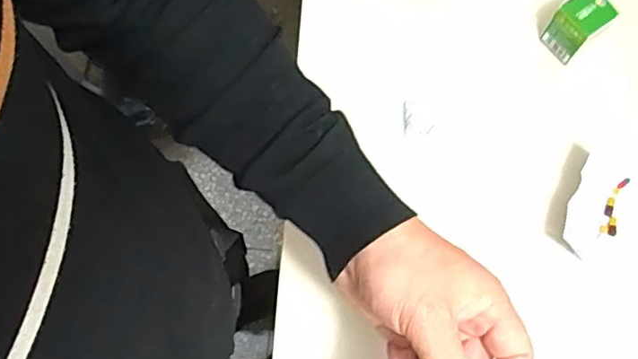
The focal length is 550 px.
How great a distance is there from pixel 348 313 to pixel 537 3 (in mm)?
370

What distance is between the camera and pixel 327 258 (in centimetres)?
33.0

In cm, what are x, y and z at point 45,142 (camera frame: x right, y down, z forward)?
(-13.5, -1.8, 27.6)

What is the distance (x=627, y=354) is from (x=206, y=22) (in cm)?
44.3

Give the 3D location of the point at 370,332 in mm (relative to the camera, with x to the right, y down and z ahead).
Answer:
(44, 133, 475)

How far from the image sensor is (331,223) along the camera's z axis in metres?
0.32

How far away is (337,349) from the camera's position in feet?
1.56

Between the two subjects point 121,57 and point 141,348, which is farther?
point 121,57

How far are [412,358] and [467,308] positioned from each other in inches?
2.25

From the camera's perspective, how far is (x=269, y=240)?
1322mm

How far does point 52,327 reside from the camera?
0.723 feet

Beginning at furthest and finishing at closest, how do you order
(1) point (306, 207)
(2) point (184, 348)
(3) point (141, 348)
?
(1) point (306, 207) > (2) point (184, 348) > (3) point (141, 348)

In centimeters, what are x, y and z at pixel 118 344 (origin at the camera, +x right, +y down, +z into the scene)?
(-9.1, 7.5, 25.0)

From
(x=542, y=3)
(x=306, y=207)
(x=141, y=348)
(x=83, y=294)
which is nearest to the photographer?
(x=83, y=294)

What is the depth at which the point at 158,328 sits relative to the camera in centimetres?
27.0

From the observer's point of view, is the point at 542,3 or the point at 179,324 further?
the point at 542,3

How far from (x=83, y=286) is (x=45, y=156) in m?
0.08

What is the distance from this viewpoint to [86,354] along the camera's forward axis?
236mm

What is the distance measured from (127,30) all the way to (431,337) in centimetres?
22.5

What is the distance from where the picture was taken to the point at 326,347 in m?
0.48

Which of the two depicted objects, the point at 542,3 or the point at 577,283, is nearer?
the point at 577,283

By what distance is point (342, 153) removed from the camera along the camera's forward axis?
31.5cm

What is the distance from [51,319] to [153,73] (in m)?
0.15
